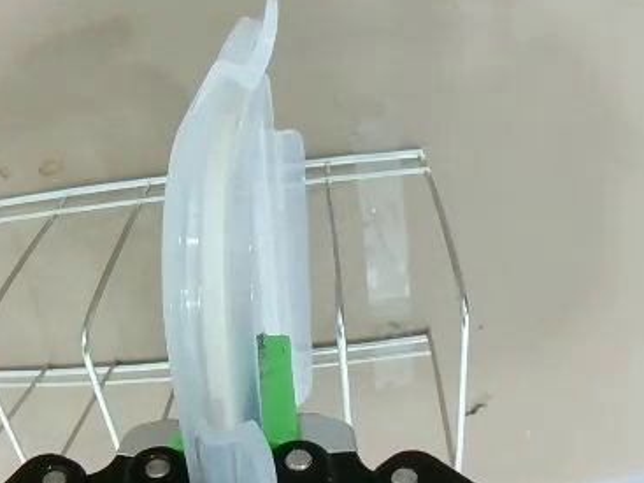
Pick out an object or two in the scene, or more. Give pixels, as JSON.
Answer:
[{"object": "lid", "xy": [227, 324]}]

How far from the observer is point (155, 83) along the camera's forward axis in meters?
0.238

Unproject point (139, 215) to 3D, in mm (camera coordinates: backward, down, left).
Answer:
(-261, -11, 77)

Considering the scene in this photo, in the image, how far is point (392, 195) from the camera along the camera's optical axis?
25.4 cm

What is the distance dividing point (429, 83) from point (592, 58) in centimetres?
6.7

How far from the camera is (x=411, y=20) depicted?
22.5cm

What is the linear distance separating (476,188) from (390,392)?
10.6 centimetres

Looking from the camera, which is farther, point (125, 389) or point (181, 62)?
point (125, 389)

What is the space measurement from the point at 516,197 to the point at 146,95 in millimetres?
154

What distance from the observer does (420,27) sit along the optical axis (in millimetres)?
226

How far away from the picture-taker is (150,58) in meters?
0.234

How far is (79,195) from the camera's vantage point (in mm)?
259

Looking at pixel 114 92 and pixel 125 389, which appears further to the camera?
pixel 125 389

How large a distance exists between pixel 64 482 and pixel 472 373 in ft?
0.734

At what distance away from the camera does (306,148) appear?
0.246 m

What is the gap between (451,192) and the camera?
0.828ft

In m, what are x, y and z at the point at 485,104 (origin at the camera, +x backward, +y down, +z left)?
(-0.237, -0.053, -0.063)

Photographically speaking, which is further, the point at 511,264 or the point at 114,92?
the point at 511,264
